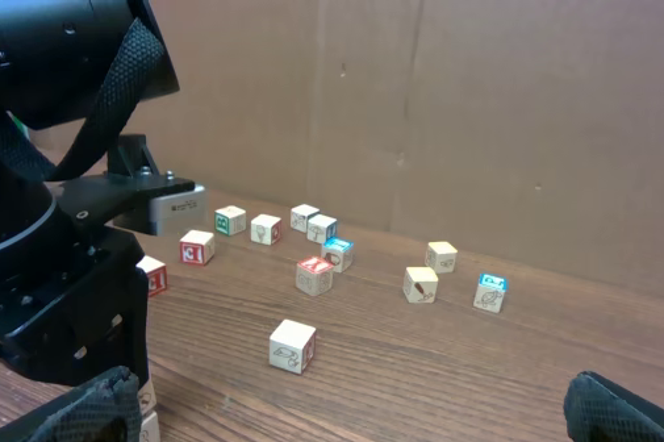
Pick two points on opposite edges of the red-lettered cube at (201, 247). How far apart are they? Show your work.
True span ~ 3.8 cm
Endpoints: (180, 247), (214, 247)
Span in the image = 214 - 180 = 34 px
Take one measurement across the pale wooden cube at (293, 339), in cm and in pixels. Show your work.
True span ~ 3.9 cm
Endpoints: (285, 368), (299, 323)
Span in the image = sqrt((299 - 285)**2 + (368 - 323)**2) = 47 px
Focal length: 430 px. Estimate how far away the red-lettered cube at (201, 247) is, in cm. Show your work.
Depth = focal length * true span / span in the image = 430 * 3.8 / 34 = 48.1 cm
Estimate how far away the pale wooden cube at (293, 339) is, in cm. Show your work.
Depth = focal length * true span / span in the image = 430 * 3.9 / 47 = 35.7 cm
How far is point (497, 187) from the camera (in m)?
0.58
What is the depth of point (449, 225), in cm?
62.5
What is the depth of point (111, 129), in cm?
16.6
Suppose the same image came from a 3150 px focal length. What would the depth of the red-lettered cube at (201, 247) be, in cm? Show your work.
Depth = focal length * true span / span in the image = 3150 * 3.8 / 34 = 352.1 cm
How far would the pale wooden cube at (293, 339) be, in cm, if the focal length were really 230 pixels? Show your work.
Depth = focal length * true span / span in the image = 230 * 3.9 / 47 = 19.1 cm
